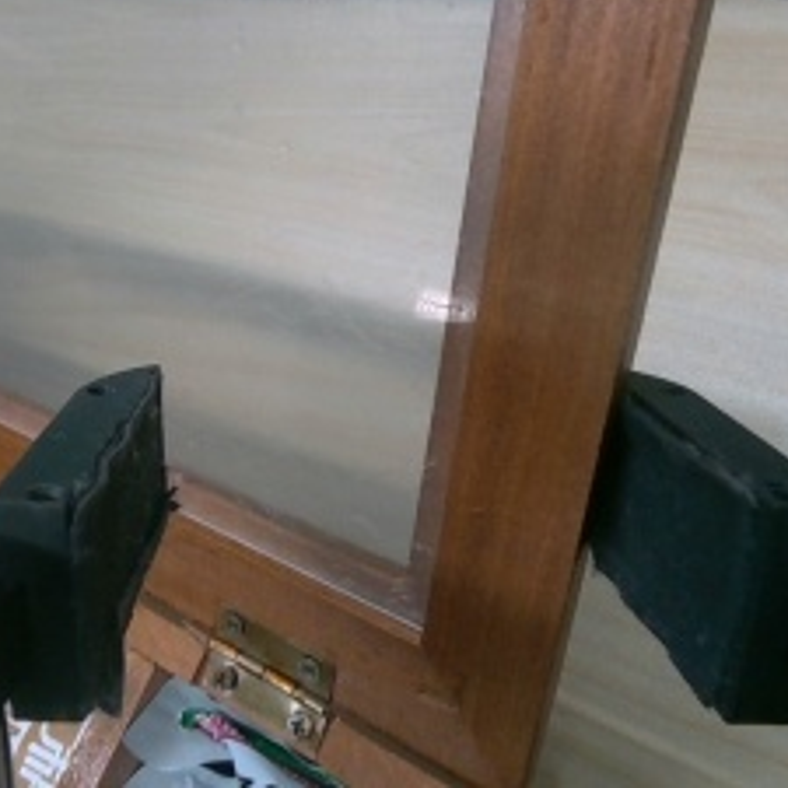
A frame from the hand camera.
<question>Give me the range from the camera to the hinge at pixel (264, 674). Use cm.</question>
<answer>12.5 cm, roughly.</answer>
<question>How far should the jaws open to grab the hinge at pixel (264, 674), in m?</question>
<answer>I'd estimate 0.013 m.</answer>
